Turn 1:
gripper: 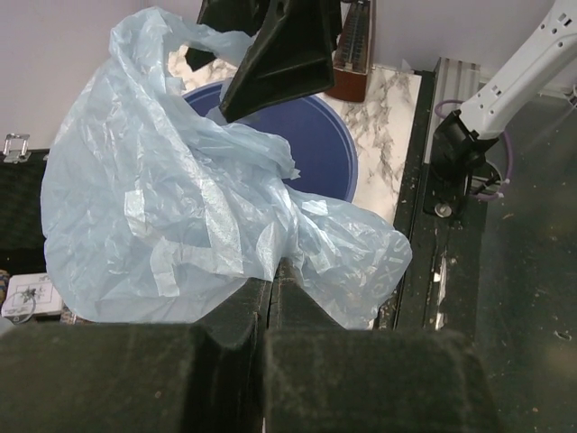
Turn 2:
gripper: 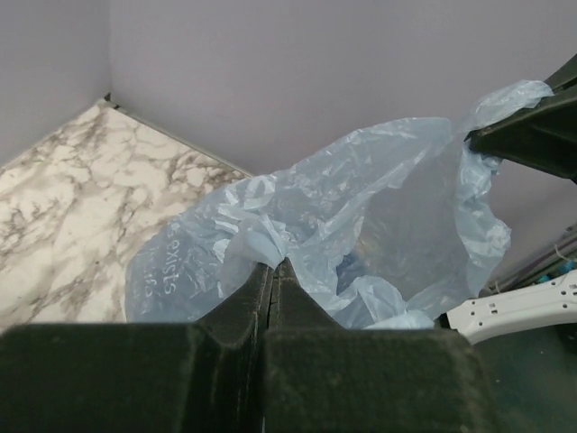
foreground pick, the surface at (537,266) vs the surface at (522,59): surface at (522,59)
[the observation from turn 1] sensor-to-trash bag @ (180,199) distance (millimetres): 130
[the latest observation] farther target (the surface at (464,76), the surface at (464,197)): surface at (464,76)
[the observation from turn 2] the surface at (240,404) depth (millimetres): 60
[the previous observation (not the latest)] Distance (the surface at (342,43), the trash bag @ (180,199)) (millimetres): 669
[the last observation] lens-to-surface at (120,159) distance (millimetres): 703
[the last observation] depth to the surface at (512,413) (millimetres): 673
